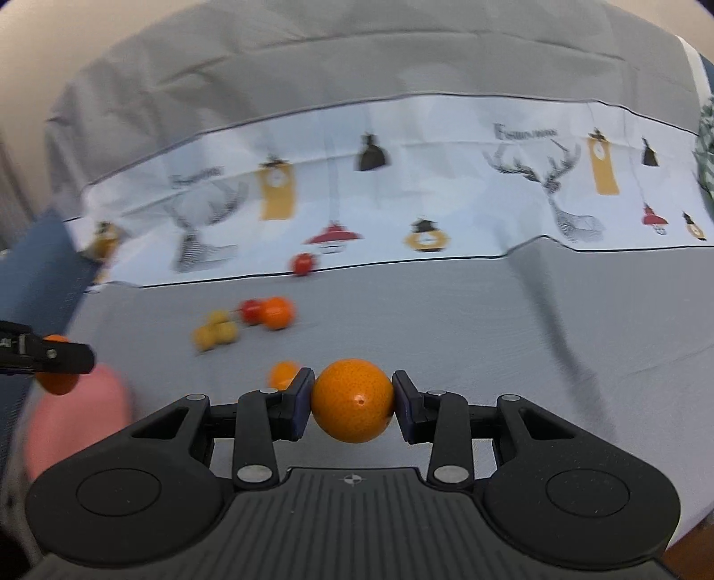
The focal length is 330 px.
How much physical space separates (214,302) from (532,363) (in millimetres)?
397

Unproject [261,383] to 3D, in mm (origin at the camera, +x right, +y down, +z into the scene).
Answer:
(-96, 87, 331)

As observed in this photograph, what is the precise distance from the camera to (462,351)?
0.324 m

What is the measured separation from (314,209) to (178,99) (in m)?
0.328

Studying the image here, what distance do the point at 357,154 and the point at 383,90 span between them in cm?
12.2

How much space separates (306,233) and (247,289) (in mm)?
132

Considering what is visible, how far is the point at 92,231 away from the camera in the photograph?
0.476m

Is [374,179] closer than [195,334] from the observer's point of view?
No

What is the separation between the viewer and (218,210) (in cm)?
54.7

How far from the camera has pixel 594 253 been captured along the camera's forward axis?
396 millimetres

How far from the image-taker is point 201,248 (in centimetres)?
51.7

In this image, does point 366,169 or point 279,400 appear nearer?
point 279,400

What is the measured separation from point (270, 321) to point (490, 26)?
2.015ft

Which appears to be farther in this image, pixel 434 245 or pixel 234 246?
pixel 234 246

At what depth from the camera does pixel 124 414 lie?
29.2cm

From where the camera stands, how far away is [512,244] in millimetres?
415

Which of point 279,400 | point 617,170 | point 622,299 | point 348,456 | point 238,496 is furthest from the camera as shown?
point 617,170

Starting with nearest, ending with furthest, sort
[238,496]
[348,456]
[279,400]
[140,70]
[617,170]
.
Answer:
[238,496], [279,400], [348,456], [140,70], [617,170]

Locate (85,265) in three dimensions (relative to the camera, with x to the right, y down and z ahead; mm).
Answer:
(-528, -67, 496)

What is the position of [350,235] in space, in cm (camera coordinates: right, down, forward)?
(-0.6, -9.5, 49.0)

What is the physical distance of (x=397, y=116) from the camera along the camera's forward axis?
0.492 meters

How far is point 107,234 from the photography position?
514mm

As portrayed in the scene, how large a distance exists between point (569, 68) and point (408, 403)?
70.1 centimetres
